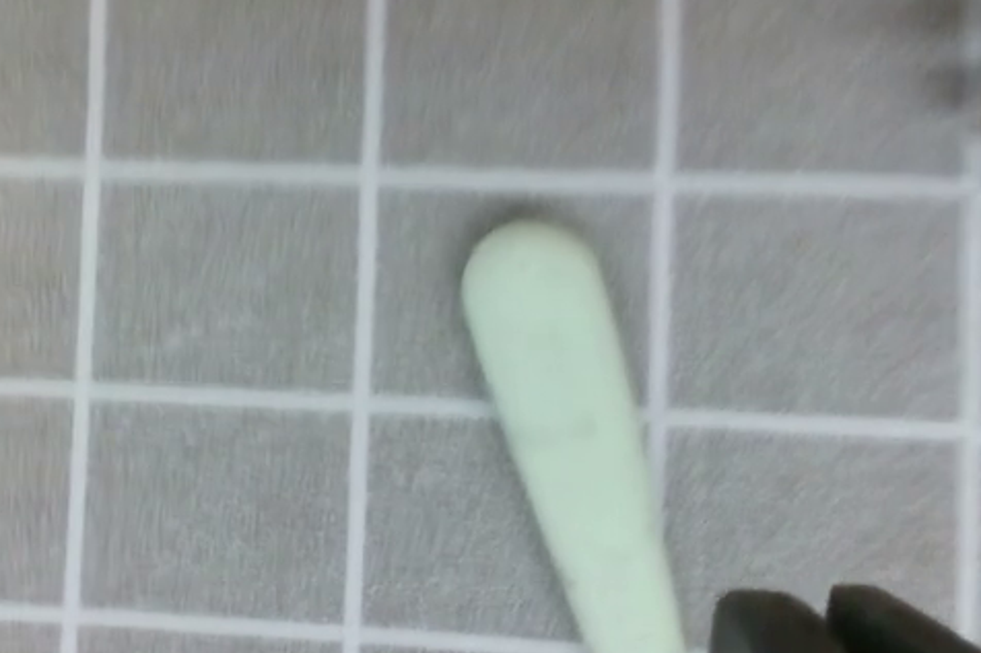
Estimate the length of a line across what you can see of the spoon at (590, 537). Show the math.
Physical span ~ 2.0 cm
Edges: (549, 550), (662, 517)
Span in the image = sqrt((662 - 549)**2 + (550 - 517)**2) = 118 px
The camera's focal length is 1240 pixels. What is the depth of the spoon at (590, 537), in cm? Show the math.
Depth = focal length * physical span / span in the image = 1240 * 2.0 / 118 = 21.0 cm
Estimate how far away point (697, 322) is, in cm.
21.8
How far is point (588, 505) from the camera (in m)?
0.217
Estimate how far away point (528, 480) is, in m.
0.219
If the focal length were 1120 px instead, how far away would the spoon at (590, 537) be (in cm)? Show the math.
Depth = focal length * physical span / span in the image = 1120 * 2.0 / 118 = 19.0 cm
